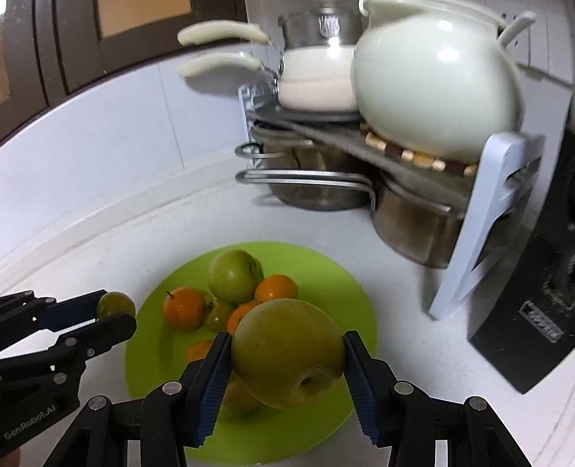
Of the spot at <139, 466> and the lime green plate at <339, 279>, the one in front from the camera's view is the spot at <139, 466>.
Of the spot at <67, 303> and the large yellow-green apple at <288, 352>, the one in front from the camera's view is the large yellow-green apple at <288, 352>.
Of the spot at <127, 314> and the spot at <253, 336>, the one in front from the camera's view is the spot at <253, 336>.
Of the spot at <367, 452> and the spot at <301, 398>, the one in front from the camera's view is the spot at <301, 398>.
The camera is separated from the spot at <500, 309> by 15.3 cm.
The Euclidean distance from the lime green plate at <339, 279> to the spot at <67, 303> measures 22.5 cm.
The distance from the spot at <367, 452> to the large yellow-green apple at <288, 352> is 12.5 cm.
